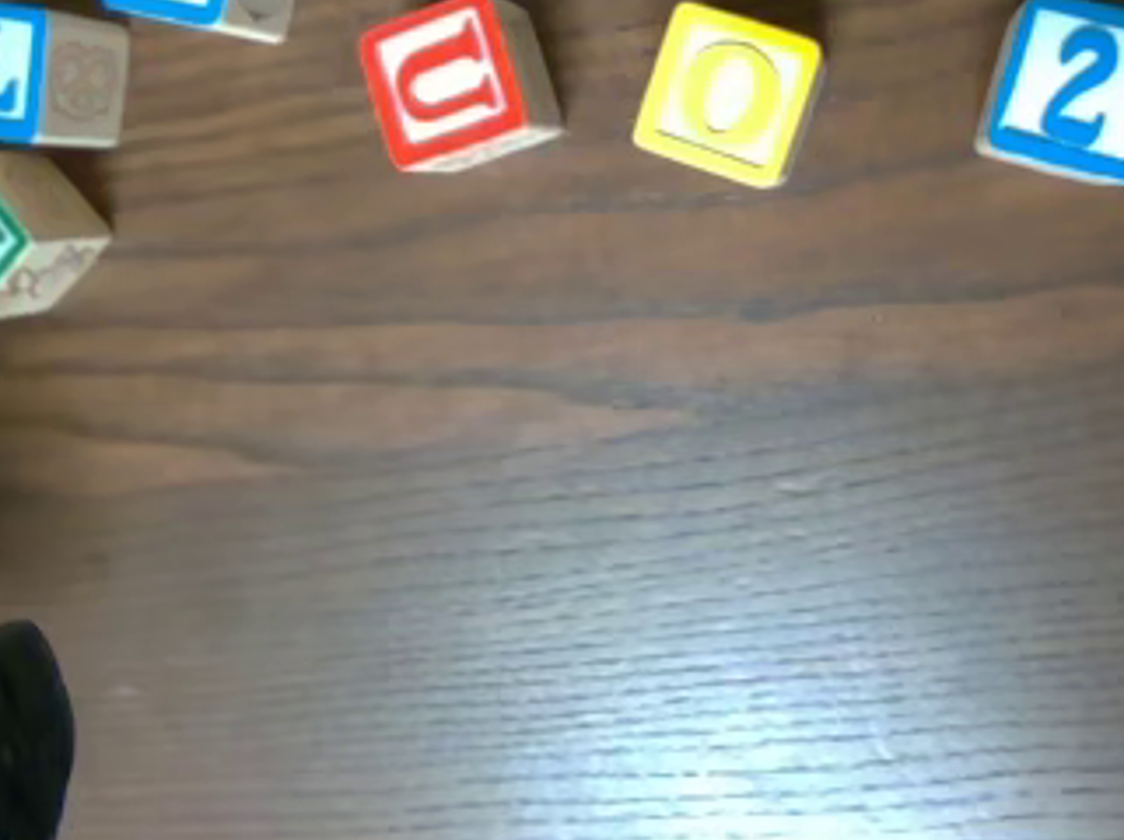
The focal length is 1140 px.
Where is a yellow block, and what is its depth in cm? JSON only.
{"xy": [733, 75], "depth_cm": 22.0}
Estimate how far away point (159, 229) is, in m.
0.284
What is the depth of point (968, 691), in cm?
24.8
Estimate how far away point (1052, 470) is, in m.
0.241
